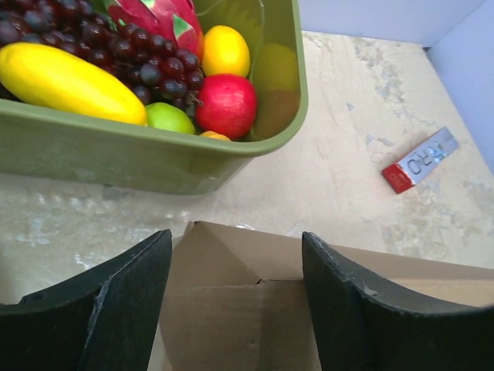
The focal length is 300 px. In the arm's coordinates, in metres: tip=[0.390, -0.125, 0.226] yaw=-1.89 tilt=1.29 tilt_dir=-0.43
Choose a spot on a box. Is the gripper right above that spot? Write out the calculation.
Box: pixel (45, 142)
Where the gripper would land: (174, 285)
Gap right in the image ~ -0.120 m
Gap up in the image ~ 0.083 m
Image right, in the arm's axes = (cos(yaw), sin(yaw)) = (cos(-1.89), sin(-1.89)) = (-0.314, -0.949)
Image up, in the arm's axes = (-sin(yaw), cos(yaw)) = (0.949, -0.314)
Move = gap right * image right + gap up * image up = -0.120 * (-0.314, -0.949) + 0.083 * (0.949, -0.314) = (0.116, 0.088) m
Target = tip + move = (0.390, -0.125) + (0.116, 0.088) = (0.506, -0.037) m
Length of the move = sqrt(0.116**2 + 0.088**2) = 0.146 m
Lined up (within 0.02 m)? 0.146 >= 0.02, so no
